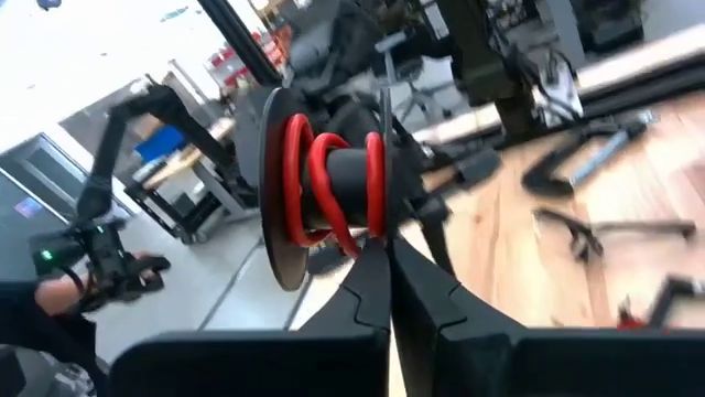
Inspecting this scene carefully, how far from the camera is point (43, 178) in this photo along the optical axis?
12.924 ft

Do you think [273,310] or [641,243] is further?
[273,310]

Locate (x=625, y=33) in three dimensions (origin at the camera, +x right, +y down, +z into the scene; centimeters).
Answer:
(160.3, -94.6, 207.1)

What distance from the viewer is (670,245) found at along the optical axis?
335 millimetres

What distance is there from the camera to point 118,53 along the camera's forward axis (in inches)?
176.37

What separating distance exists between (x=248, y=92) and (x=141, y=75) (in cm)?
527.5

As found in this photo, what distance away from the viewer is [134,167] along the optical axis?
11.708 ft

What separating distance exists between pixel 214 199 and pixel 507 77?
361.1 cm

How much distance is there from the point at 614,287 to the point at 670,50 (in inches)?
17.20

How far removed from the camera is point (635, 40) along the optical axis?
2.09 metres

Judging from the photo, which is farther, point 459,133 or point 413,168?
point 459,133

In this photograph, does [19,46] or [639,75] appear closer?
[639,75]

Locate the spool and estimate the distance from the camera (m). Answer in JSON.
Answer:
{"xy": [329, 175], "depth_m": 0.113}

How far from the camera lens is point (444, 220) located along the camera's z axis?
0.29 m

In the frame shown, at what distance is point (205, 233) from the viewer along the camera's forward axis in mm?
3649

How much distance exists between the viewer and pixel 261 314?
6.892 ft

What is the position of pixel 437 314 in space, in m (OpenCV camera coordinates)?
(0.015, 0.021, 0.063)

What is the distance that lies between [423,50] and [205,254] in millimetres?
2603
